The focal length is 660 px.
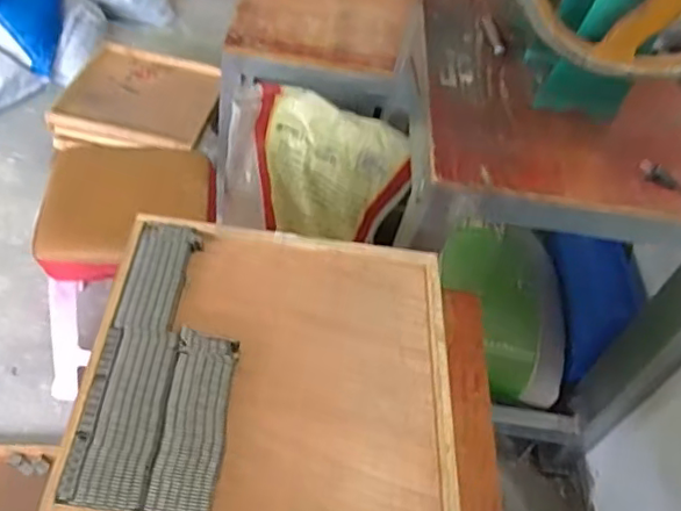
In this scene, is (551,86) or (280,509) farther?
(551,86)

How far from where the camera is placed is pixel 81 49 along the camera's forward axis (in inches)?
82.11

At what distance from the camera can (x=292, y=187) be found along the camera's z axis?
4.412ft

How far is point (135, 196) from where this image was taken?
3.610 feet

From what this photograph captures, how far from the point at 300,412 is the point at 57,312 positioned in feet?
2.247

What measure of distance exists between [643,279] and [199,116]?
1114 mm

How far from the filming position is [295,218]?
54.09 inches

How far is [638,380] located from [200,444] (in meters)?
0.885

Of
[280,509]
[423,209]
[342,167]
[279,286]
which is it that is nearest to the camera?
[280,509]

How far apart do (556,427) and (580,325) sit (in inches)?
8.57

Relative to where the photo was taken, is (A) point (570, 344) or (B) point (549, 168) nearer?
(B) point (549, 168)

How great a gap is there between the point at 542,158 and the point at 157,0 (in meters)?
1.933

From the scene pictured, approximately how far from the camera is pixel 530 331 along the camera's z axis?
4.572ft

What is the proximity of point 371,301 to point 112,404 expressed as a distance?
344 millimetres

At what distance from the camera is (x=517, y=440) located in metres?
1.494

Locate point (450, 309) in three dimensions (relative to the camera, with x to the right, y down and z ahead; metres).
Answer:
(0.165, 0.084, 1.040)

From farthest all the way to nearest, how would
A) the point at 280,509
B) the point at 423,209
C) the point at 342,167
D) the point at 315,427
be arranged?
the point at 342,167, the point at 423,209, the point at 315,427, the point at 280,509

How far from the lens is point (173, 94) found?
5.774ft

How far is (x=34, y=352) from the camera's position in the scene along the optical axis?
1.428 metres

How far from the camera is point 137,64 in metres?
1.941

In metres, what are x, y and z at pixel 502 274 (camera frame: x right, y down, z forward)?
(0.335, 0.042, 1.440)

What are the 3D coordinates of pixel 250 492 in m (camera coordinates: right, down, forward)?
(-0.092, 0.241, 0.652)

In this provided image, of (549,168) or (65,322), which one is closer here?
(549,168)
